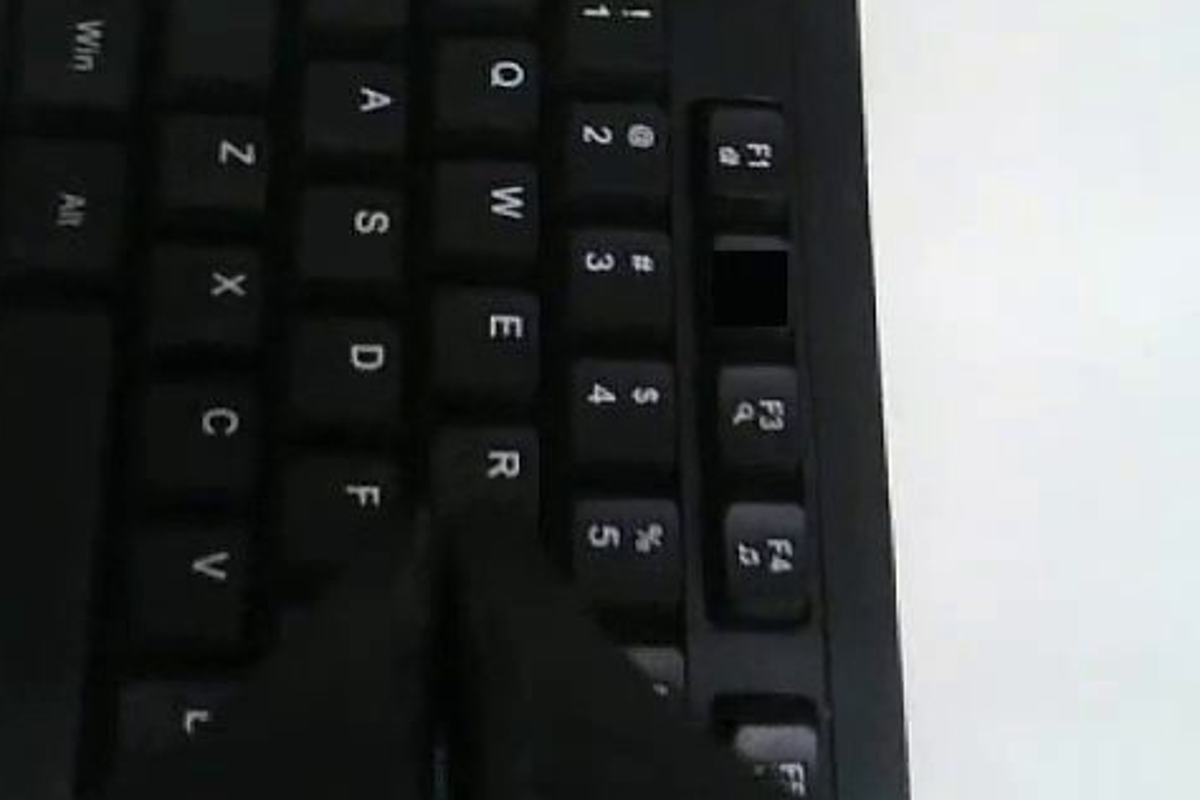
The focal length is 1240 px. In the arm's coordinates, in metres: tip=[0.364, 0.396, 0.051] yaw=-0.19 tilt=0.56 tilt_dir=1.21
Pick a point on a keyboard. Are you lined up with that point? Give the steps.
Keyboard: pixel (337, 181)
Spot straight below the gripper: (400, 630)
Offset right in the image ≈ -0.010 m
Offset up in the image ≈ 0.060 m
Image right, in the arm's axes = (cos(yaw), sin(yaw)) = (cos(-0.19), sin(-0.19)) = (0.982, -0.189)
Image up, in the arm's axes = (-sin(yaw), cos(yaw)) = (0.189, 0.982)
Move = offset right × image right + offset up × image up = -0.010 × (0.982, -0.189) + 0.060 × (0.189, 0.982) = (0.002, 0.061) m
Goal = tip + move = (0.364, 0.396) + (0.002, 0.061) = (0.366, 0.457) m
Distance to move = √(0.002² + 0.061²) = 0.061 m
Lined up (within 0.02 m)? 0.061 ≥ 0.02, so no
